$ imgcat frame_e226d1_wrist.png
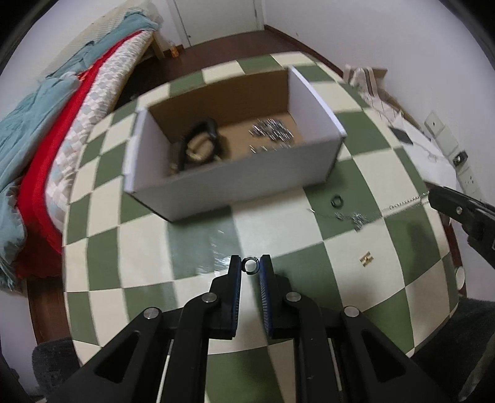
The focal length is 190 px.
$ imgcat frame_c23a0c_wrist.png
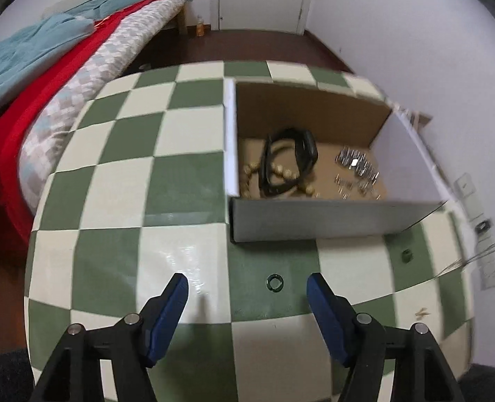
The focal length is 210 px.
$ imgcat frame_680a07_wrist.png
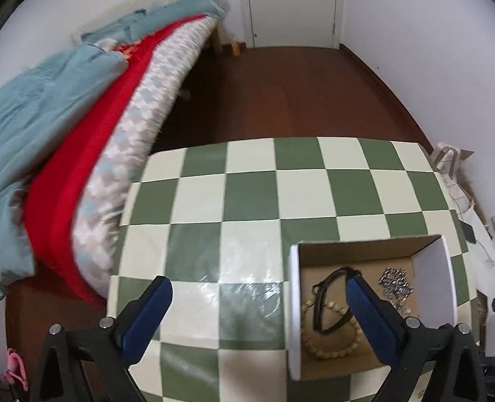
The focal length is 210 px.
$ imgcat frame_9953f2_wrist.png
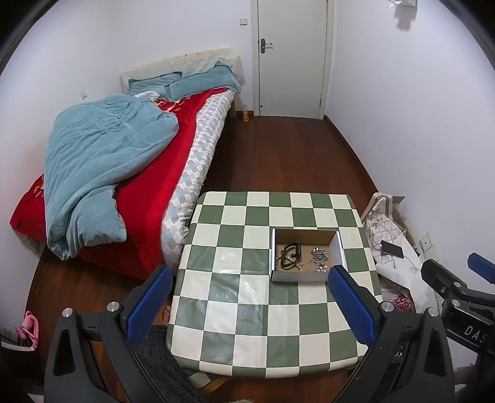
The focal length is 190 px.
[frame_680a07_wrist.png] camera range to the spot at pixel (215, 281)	9.3 inches
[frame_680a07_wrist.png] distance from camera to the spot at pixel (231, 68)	57.3 inches
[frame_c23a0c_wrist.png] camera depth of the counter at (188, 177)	7.7 inches
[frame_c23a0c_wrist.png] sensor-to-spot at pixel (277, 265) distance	6.3 inches
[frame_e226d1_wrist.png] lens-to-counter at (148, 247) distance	7.3 inches
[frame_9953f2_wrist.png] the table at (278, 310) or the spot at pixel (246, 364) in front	the spot at pixel (246, 364)
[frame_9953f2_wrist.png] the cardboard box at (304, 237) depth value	19.7 inches
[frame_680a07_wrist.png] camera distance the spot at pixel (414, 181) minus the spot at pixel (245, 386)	4.2 inches
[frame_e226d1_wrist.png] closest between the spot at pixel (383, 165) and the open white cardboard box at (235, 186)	the open white cardboard box at (235, 186)
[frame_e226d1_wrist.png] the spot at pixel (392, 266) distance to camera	5.7 inches
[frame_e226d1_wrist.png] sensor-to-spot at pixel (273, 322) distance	2.5 inches
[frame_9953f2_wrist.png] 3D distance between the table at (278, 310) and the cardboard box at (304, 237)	8.1 inches
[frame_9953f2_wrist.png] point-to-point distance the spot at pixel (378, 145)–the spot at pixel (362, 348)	53.5 inches
